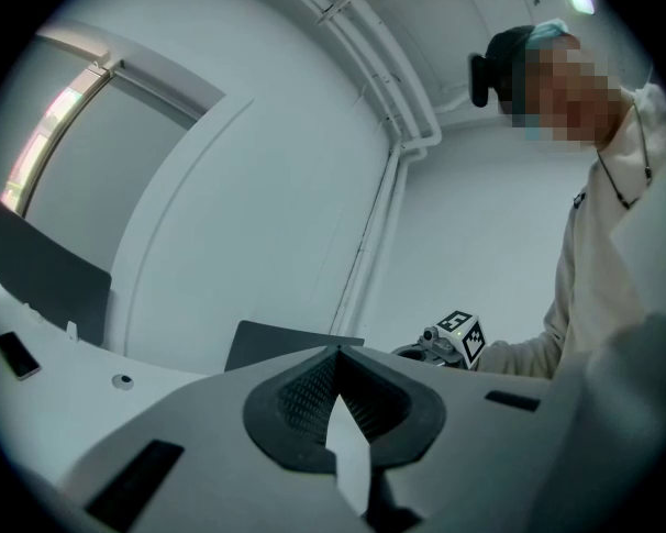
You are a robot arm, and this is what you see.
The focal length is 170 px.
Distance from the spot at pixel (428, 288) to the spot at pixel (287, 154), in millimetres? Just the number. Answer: 1144
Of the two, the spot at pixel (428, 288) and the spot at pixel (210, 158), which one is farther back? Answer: spot at pixel (428, 288)
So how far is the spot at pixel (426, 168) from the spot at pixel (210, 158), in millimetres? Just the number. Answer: 1819
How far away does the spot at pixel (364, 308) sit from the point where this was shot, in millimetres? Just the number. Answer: 1121
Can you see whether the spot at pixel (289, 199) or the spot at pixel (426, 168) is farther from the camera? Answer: spot at pixel (426, 168)
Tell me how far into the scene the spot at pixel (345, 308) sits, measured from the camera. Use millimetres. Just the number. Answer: 983
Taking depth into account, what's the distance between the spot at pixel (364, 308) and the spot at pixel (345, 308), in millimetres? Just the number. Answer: 201
